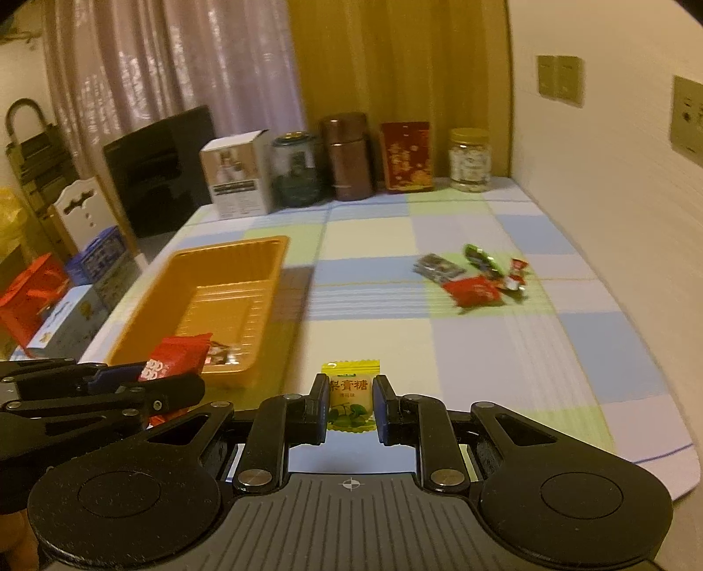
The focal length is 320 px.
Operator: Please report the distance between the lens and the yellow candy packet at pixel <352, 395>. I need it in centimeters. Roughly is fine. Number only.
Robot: 13
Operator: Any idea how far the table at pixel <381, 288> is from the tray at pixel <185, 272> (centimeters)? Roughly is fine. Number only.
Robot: 33
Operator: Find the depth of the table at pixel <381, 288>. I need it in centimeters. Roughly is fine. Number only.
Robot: 47
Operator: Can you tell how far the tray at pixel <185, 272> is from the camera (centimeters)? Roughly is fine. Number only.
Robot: 51
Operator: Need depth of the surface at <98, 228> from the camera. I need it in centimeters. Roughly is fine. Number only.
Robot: 120
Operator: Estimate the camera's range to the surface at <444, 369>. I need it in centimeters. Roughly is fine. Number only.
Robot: 34
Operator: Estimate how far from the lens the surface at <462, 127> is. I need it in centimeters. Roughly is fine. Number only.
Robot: 68
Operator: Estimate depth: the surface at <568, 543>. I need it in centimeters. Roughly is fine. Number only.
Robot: 3
